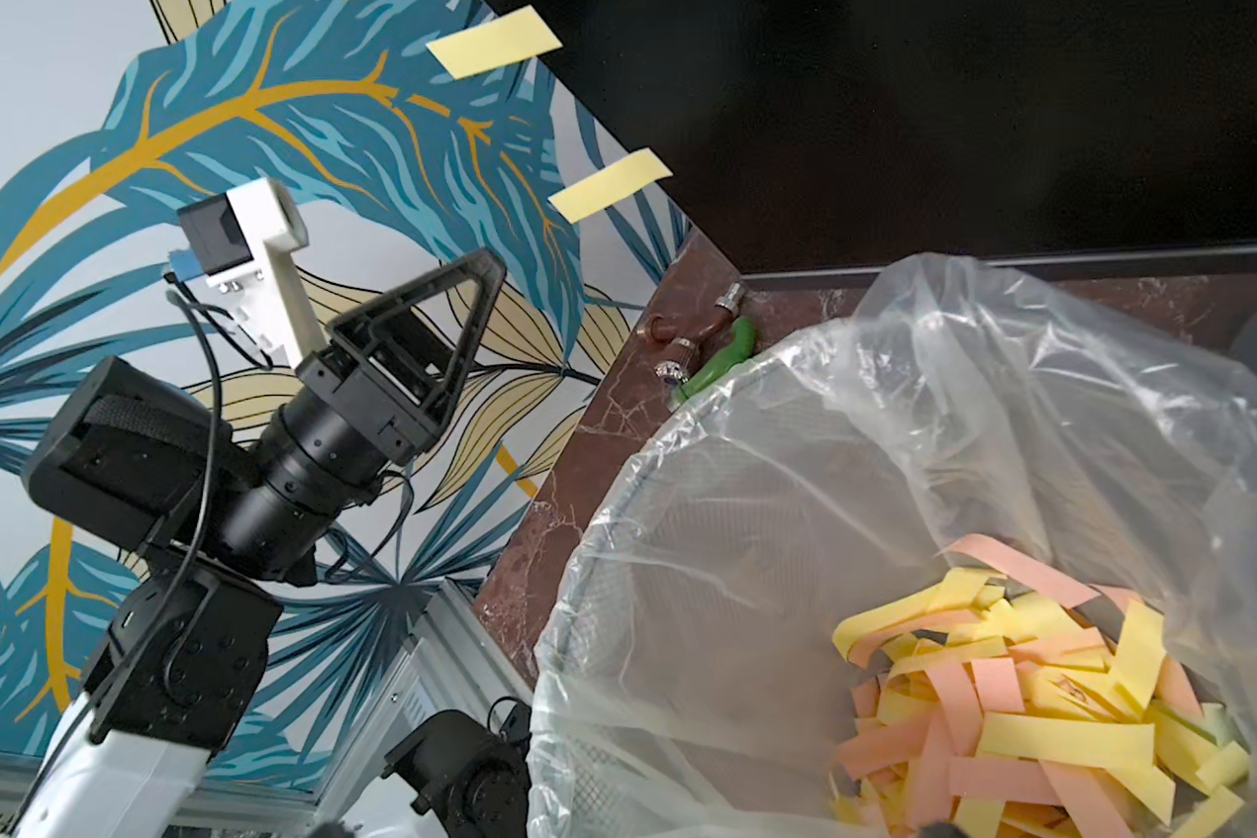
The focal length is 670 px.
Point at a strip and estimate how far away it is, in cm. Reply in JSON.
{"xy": [986, 549], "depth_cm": 31.0}
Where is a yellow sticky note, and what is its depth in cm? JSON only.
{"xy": [511, 38], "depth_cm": 27.8}
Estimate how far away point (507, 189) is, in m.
0.670
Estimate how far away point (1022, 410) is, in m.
0.206
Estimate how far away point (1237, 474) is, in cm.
14.9
